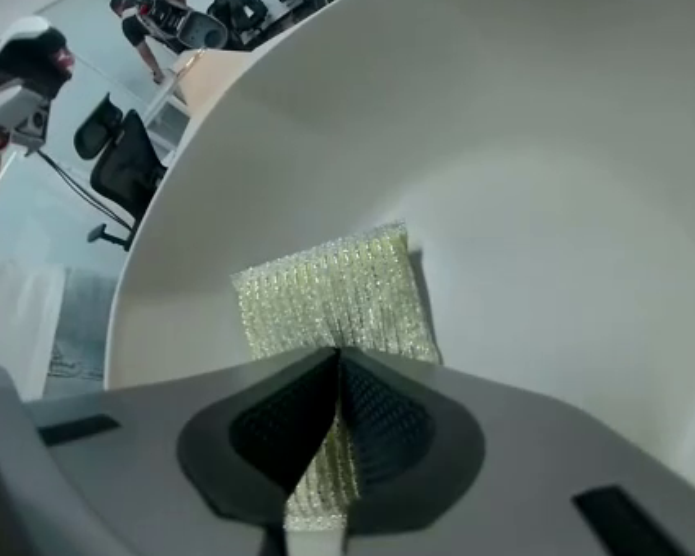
whats closer to the camera point (267, 295) or point (257, 419) Point (257, 419)
whats closer to the camera point (372, 241) or point (134, 193) Point (372, 241)
I'd like the distance from the camera to the scrubber at (329, 293). 12.6 centimeters
